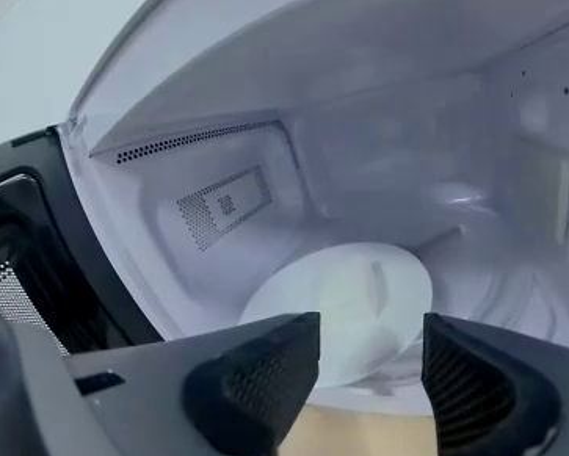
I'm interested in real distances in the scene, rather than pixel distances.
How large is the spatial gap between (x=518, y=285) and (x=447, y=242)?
8.7 cm

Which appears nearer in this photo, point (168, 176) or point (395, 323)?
point (395, 323)

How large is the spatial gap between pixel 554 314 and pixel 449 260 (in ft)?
0.330

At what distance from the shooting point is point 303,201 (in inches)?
14.42

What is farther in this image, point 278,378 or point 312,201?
point 312,201

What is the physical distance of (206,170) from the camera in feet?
0.793

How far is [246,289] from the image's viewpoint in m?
0.250

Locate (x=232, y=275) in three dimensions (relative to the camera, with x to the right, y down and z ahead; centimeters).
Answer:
(-5.3, 4.7, 25.1)

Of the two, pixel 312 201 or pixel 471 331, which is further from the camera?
pixel 312 201

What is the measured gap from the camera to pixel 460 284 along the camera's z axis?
0.151 metres

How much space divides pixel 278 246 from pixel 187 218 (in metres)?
0.125

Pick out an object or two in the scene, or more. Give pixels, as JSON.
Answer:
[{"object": "round white plate", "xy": [347, 306]}]

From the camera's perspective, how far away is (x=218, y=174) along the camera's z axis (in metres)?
0.256

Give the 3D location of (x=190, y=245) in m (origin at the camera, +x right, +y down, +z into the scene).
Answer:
(-0.084, 0.016, 0.220)

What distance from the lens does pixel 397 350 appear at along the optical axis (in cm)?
12.6

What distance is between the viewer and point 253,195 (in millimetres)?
302

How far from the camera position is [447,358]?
2.49 inches

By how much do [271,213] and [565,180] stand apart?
30.9cm
